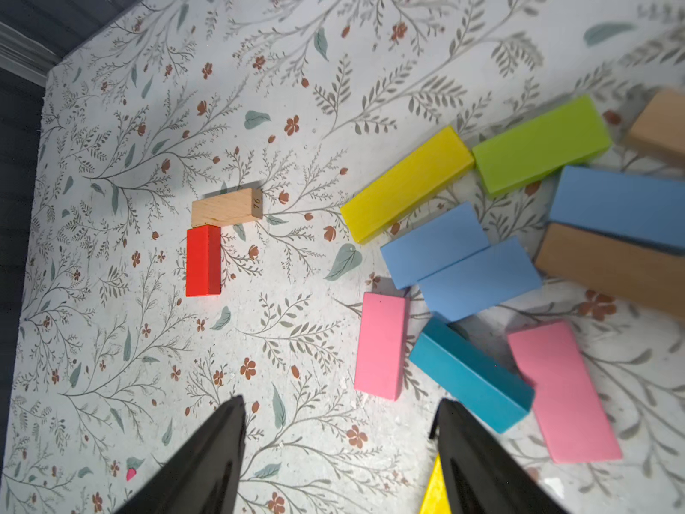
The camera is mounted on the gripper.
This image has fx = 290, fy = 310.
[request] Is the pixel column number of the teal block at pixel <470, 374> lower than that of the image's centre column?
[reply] no
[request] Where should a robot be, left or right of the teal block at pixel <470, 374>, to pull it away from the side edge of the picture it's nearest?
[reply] left
